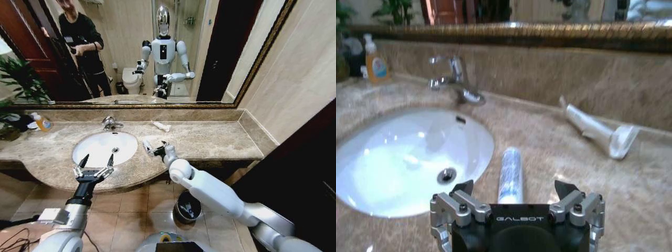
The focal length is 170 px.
distance camera to the white-and-blue tube at x=510, y=173	0.273 m
point x=555, y=147 depth from viewpoint	0.382 m
line length the white-and-blue tube at x=510, y=173 to point x=610, y=131	0.215 m
3D dist point x=394, y=63 to point x=514, y=124	0.776 m
point x=514, y=124 distance from viewpoint	0.464 m
distance camera to point x=610, y=131	0.335 m
camera-to-point x=394, y=63 distance	0.883 m
